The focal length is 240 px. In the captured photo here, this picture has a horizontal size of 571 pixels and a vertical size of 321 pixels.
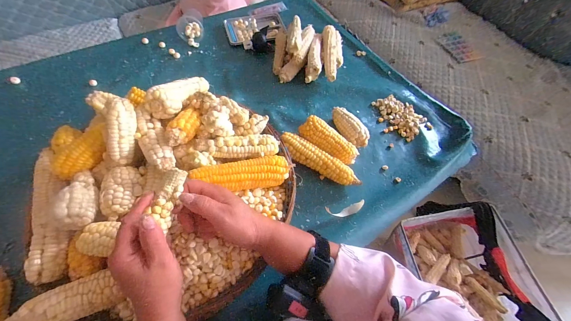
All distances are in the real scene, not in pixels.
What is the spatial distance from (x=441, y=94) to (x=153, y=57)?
1059mm

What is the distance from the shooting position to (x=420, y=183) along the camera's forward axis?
1.496ft

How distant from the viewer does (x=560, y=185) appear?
2.775ft

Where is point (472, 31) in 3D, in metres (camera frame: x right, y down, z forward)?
(0.880, -0.606, 1.139)

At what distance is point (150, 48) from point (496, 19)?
1.61 metres

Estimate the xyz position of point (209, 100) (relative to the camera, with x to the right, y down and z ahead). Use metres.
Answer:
(-0.123, -0.096, 0.389)

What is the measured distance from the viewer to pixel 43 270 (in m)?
0.29

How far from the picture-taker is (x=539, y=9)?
1085 millimetres

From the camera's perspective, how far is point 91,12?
104.9 cm

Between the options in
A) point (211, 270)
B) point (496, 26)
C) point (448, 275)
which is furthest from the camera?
point (496, 26)

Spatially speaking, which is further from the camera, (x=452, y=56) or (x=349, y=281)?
(x=452, y=56)

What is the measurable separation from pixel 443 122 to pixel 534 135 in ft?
2.31

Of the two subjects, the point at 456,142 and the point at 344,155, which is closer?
the point at 344,155

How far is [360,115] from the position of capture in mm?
546

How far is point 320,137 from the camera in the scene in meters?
0.46

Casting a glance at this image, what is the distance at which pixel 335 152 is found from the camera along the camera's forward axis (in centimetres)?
45.1

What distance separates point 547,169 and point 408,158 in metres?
0.76

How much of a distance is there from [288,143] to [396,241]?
0.56m

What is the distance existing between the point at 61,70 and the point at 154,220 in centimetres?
54.9

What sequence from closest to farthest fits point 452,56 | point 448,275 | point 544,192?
point 448,275 → point 544,192 → point 452,56

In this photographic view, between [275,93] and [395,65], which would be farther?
[395,65]

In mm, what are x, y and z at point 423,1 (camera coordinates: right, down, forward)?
(712, -822, 1249)

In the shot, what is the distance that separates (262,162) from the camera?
1.203ft
